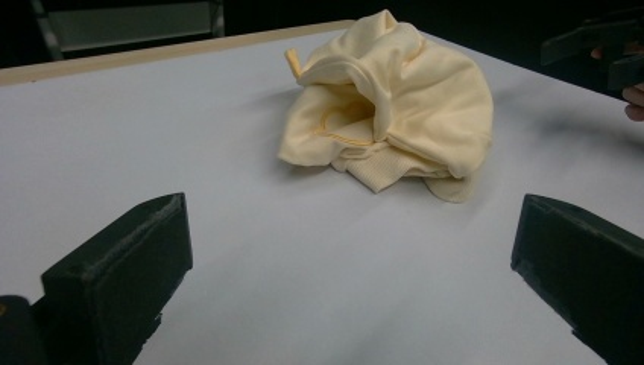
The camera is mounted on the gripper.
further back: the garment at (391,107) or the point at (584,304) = garment at (391,107)
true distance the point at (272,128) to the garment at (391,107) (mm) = 117
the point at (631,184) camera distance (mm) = 304
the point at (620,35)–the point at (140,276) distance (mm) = 445
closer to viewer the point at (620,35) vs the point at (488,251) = point at (488,251)
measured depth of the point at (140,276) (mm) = 65
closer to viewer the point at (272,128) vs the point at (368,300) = point at (368,300)
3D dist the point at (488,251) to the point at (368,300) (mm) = 96
